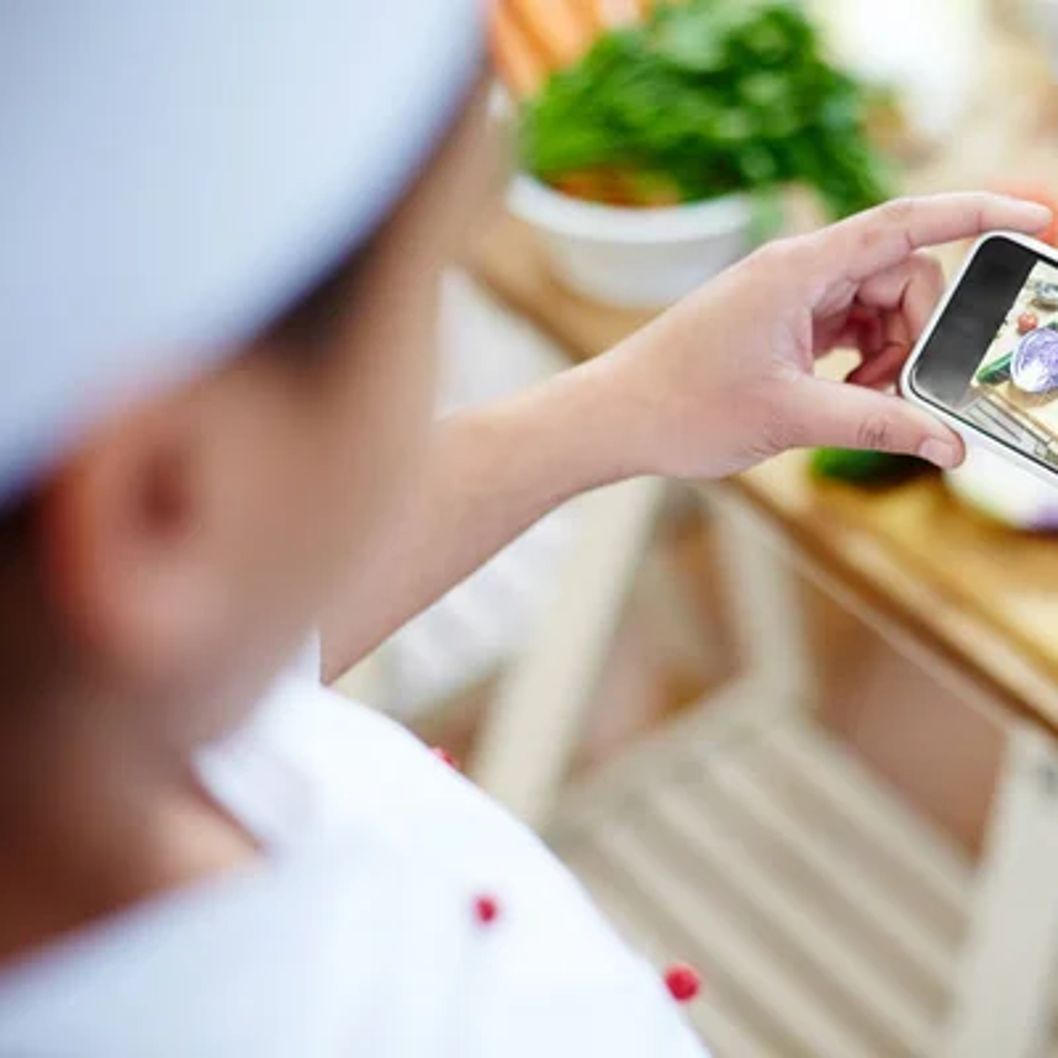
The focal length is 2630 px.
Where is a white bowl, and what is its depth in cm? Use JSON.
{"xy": [633, 244], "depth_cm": 181.3}
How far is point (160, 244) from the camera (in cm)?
96.5
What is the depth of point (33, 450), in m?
0.963
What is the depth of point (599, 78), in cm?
187.0
